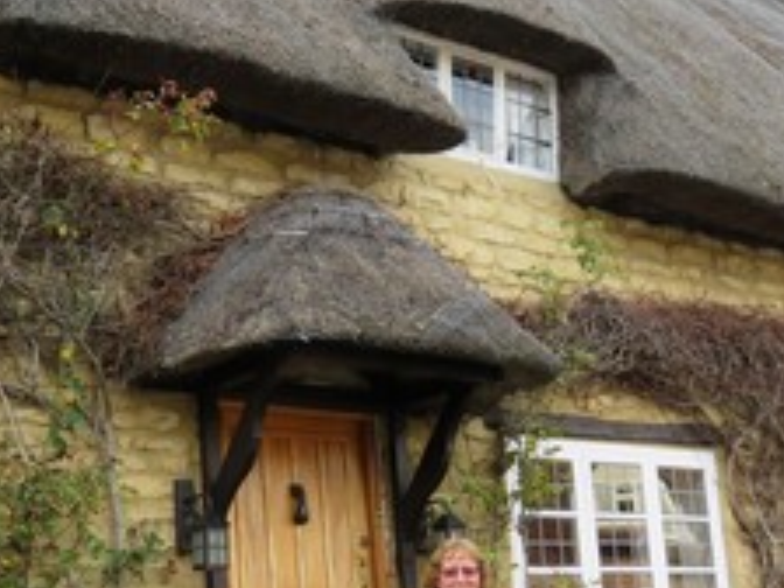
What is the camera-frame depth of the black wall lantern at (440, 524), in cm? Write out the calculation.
Edge pixels: (432, 499), (431, 557)
Physical size across the view ~ 29.8 cm
Size in the image = sqrt((432 - 431)**2 + (557 - 499)**2) = 58 px
Focal length ~ 1200 px
Distance from the camera = focal length * physical size / size in the image = 1200 * 29.8 / 58 = 616.6 cm
